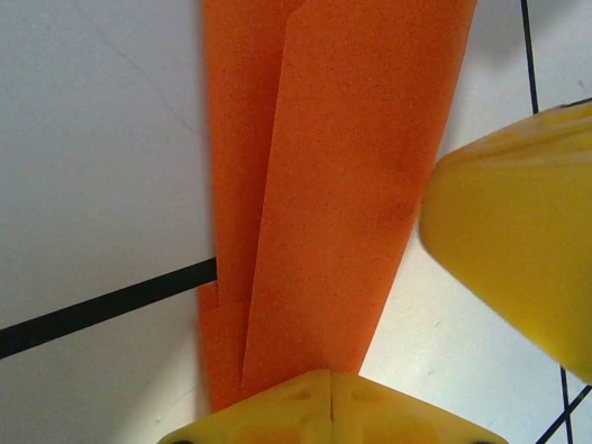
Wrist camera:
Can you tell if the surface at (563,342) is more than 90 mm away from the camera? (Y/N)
N
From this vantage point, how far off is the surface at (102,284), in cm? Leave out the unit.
7.1
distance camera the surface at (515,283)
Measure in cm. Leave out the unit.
6.5
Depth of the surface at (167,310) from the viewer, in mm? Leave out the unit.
77
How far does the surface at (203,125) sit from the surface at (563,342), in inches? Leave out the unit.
2.6
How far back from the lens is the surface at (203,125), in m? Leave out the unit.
0.080
